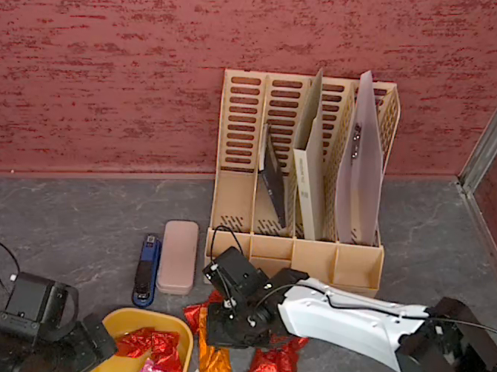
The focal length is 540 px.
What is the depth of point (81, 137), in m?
1.191
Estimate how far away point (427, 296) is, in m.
1.043
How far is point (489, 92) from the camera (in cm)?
110.0
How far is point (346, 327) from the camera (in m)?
0.594
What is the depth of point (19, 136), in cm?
119.4
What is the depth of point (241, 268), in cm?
75.7
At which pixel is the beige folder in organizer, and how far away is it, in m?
(309, 184), 0.918 m
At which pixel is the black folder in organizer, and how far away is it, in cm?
(272, 177), 104.4 cm
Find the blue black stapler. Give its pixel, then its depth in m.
(142, 294), 1.020 m
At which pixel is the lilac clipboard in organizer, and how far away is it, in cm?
(358, 201), 118.9 cm
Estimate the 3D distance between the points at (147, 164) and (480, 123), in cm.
73.9
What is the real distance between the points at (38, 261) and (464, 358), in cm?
79.6
